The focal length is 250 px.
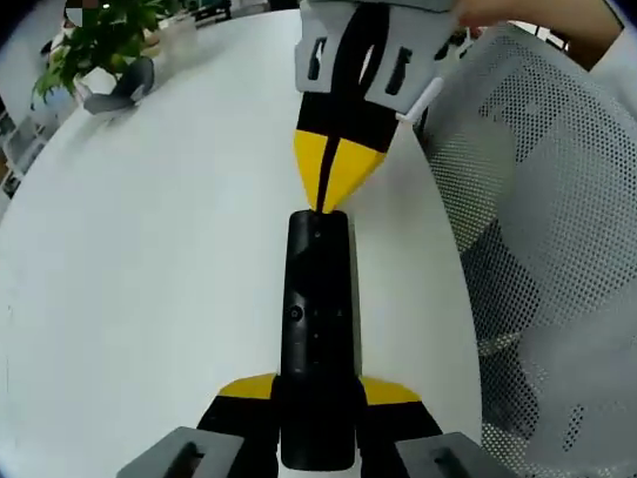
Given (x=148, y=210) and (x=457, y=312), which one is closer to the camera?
(x=457, y=312)

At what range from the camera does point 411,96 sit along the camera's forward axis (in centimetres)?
9.9

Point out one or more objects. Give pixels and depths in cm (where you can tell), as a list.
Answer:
- potted plant (104, 39)
- white round table (145, 244): 17.2 cm
- long black remote (316, 303): 12.2 cm
- white mesh chair (568, 244)

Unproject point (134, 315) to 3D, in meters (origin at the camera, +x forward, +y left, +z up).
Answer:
(0.141, 0.138, -0.054)

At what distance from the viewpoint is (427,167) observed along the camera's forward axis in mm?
199

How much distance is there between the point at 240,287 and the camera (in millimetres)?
152

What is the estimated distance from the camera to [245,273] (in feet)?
0.51

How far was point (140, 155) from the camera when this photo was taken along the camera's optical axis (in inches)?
9.41

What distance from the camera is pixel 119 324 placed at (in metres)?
0.14

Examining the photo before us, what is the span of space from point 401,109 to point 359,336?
0.404 ft

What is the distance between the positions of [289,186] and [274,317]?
10.2 centimetres

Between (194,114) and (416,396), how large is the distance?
362 millimetres

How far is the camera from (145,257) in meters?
0.17

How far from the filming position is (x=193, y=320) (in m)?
0.14

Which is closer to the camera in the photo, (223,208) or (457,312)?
(457,312)

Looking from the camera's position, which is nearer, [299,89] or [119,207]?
[299,89]

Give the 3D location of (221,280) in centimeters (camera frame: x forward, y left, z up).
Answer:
(15.5, 6.4, -2.7)

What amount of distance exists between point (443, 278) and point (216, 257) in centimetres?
15.5
